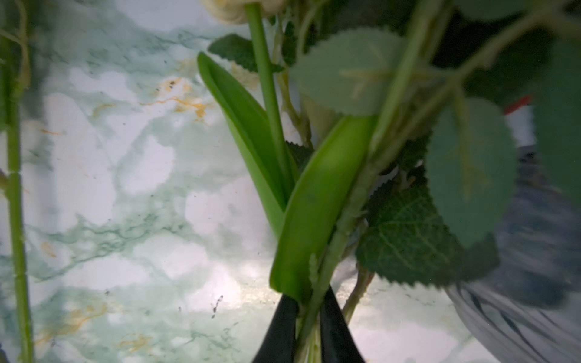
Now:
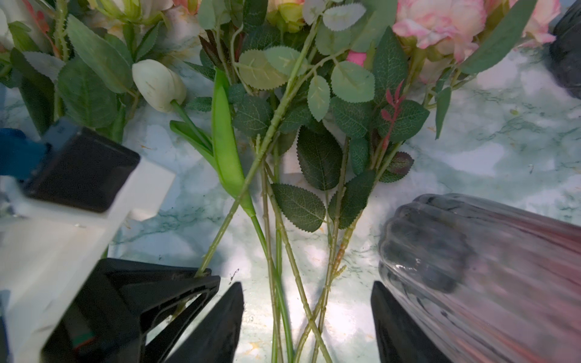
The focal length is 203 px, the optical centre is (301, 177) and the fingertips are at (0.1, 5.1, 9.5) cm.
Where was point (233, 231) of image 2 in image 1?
[205, 243]
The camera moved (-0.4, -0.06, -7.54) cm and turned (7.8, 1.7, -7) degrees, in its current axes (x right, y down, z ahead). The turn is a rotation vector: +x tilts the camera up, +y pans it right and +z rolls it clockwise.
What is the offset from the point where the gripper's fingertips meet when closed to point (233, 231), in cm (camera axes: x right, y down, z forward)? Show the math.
Match in image 1: (205, 243)
Lens distortion: small
With the camera's turn undone = (205, 243) rotated by (-7.8, -1.7, 7) degrees = (183, 263)
Shift in x = 183 - 233 = -50 px
Pixels from centre = 183 - 301 = -118 px
Depth = (focal length · move right - pixels from centre · move ahead) / shift = (203 · (-0.4) - (-118) · (-7.54)) / (-50) = (-81.2 - 889.72) / (-50) = -970.92 / (-50) = 19.4 cm
Right of the camera ≈ -6.5 cm
Down from the camera ≈ 4.8 cm
From the fingertips = (right, down, depth) - fingertips = (-6.5, 4.8, 19.4) - (0.1, 5.1, 9.5) = (-6.6, -0.3, 9.9) cm
Between the fingers? no
